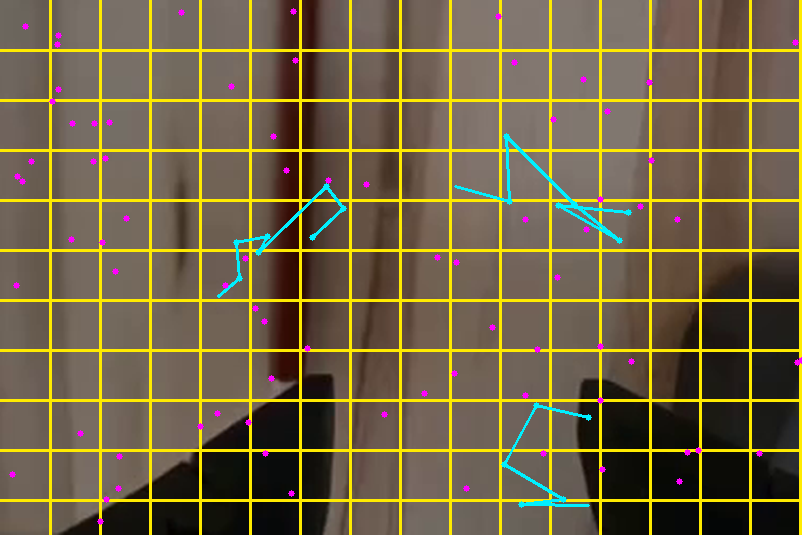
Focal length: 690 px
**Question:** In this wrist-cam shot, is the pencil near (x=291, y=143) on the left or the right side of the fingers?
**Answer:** left

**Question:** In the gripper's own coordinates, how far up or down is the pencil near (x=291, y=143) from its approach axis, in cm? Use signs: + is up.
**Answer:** 3.8

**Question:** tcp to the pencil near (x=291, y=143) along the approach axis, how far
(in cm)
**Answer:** 3.7

